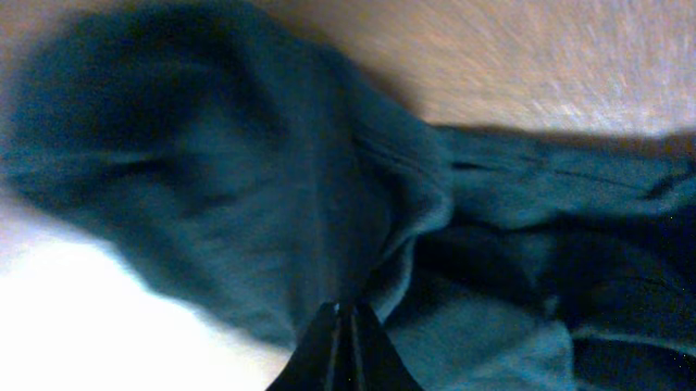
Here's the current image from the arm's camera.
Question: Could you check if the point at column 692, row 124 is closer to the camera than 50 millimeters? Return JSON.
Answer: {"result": false}

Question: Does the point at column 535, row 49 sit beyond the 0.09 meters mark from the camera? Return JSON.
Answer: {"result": true}

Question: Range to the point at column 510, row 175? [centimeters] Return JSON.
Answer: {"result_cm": 14.2}

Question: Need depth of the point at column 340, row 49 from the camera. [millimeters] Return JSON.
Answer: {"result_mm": 150}

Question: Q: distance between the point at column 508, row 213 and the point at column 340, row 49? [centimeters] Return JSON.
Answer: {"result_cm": 9.9}

